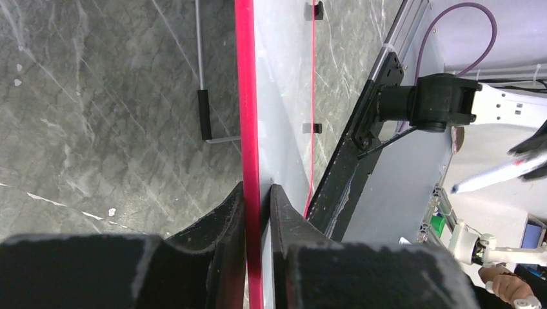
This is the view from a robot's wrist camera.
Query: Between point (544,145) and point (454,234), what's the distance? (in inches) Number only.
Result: 38.8
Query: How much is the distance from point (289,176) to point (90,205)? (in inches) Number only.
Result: 7.0
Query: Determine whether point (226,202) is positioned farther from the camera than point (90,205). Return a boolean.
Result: False
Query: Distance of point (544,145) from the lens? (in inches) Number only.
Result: 6.6
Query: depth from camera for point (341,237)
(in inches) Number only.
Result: 20.1
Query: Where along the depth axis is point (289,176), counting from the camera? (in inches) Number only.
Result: 7.4
